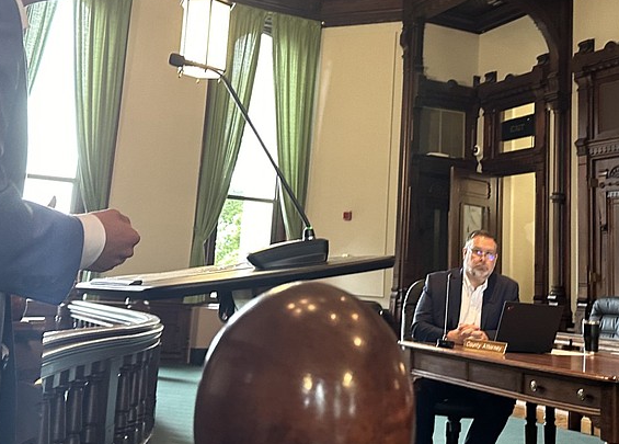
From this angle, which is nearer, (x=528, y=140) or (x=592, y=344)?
(x=592, y=344)

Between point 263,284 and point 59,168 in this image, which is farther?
point 59,168

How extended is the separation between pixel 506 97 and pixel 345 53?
5.99ft

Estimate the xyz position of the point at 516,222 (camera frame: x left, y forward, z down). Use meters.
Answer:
(-2.63, 9.97, -0.01)

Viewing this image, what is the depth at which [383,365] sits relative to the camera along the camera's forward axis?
41 cm

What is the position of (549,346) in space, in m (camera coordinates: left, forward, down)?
(-1.08, 3.59, 0.56)

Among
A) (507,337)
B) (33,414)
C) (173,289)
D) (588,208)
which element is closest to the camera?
(33,414)

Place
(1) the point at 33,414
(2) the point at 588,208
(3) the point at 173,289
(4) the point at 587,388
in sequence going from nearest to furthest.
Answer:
(1) the point at 33,414, (3) the point at 173,289, (4) the point at 587,388, (2) the point at 588,208

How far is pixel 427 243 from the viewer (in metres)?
8.08

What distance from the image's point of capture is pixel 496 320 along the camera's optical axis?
4.29 metres

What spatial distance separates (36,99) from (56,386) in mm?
5858

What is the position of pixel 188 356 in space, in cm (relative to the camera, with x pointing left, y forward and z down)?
(119, 802, 132)

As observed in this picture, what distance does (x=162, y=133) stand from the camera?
26.3ft

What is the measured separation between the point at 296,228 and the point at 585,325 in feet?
15.3

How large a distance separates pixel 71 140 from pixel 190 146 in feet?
3.81

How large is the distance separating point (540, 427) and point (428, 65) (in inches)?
156

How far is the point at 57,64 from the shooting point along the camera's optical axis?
7.69 meters

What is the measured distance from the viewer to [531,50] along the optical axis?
780 centimetres

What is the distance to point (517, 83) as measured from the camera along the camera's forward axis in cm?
785

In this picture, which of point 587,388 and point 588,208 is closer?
point 587,388

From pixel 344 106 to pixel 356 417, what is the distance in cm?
824

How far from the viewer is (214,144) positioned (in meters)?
8.20

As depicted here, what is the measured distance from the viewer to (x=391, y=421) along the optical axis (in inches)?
15.9
